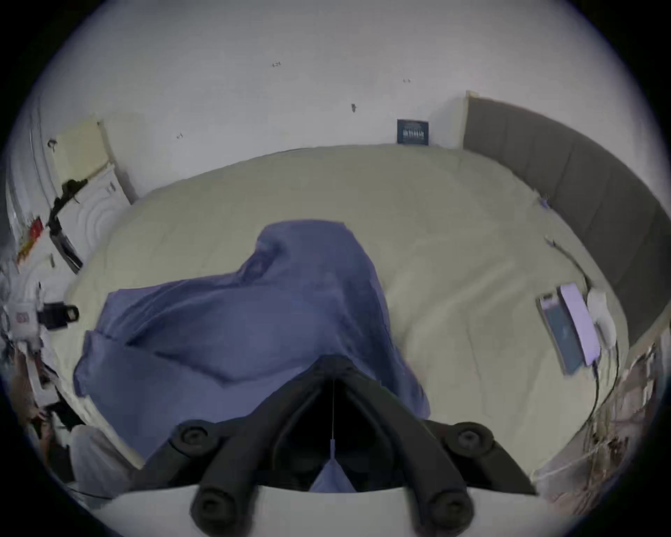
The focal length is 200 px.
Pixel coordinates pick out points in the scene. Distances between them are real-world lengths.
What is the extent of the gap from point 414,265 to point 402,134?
91.8 cm

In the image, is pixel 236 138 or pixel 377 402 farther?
pixel 236 138

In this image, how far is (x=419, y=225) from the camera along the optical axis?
0.342 metres

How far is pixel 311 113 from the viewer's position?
0.768 meters

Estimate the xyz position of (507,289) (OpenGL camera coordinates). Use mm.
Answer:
(270, -32, -235)

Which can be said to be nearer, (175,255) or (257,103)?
(175,255)

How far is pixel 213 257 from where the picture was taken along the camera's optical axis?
0.332 meters

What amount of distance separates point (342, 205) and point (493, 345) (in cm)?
36.8

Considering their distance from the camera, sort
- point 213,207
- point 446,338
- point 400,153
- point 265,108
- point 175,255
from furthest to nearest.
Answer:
1. point 265,108
2. point 400,153
3. point 213,207
4. point 175,255
5. point 446,338

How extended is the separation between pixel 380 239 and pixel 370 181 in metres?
0.234

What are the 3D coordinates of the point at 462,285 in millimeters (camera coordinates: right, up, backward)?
(184, -24, -251)

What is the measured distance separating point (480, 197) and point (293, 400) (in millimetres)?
559

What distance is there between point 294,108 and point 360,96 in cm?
32.1

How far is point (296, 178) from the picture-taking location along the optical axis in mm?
549

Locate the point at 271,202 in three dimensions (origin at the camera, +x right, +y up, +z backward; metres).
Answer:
(-0.154, 0.160, -0.448)

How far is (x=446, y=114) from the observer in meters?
0.731

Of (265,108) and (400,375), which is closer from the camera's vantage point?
(400,375)

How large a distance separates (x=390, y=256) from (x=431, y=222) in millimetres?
129

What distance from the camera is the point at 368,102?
28.81 inches

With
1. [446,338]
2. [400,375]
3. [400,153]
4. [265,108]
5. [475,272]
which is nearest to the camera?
[400,375]

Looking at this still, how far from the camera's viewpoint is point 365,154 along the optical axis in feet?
2.237

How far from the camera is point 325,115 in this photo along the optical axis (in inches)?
30.62

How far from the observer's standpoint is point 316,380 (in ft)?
0.261
